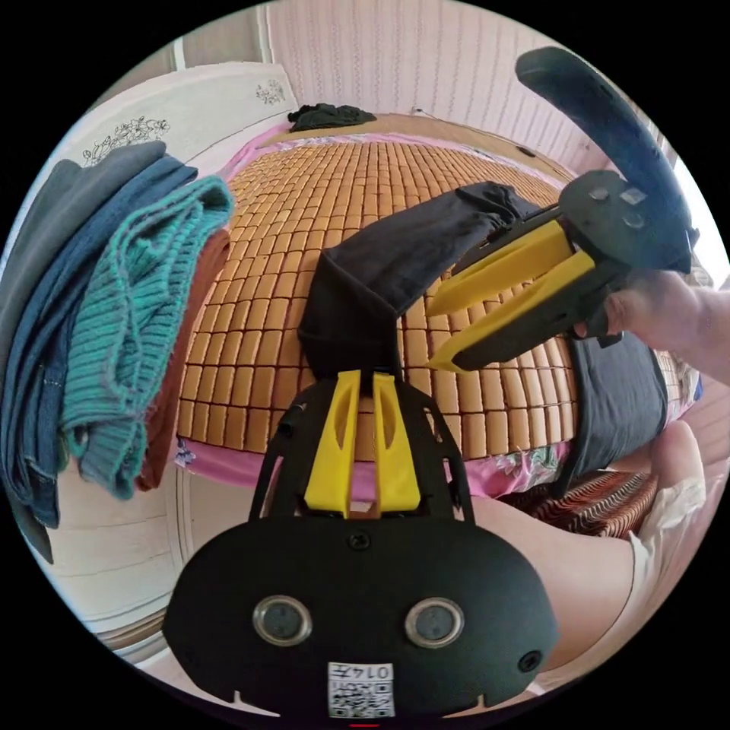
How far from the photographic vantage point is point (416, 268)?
238mm

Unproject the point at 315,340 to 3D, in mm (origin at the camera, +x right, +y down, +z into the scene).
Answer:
(-53, -33, 212)

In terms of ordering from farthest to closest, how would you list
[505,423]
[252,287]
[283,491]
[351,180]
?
1. [351,180]
2. [252,287]
3. [505,423]
4. [283,491]

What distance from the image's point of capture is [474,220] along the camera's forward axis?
26.8 cm

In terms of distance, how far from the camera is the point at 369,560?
1.61 inches

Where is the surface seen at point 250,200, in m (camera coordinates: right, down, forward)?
(-0.255, -0.374, 0.332)

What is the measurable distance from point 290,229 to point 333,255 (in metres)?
0.12

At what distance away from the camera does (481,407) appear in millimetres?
194

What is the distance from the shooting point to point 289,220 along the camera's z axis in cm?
29.6

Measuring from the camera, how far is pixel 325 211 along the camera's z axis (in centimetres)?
30.3

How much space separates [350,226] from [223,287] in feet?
0.68

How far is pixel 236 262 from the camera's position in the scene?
268mm

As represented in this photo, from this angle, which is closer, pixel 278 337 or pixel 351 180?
pixel 278 337

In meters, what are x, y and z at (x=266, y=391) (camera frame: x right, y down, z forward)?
(-0.104, 0.020, 0.204)

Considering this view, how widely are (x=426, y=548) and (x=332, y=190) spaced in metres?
0.50

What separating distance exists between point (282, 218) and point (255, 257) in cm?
10.1

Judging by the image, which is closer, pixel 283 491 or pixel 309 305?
pixel 283 491

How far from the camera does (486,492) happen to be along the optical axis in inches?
7.91

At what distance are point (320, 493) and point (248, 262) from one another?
33.1 cm

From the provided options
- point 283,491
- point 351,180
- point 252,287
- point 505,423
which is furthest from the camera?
point 351,180

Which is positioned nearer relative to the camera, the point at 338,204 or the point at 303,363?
the point at 303,363

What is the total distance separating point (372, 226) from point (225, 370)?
27.7cm

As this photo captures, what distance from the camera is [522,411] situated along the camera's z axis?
190mm
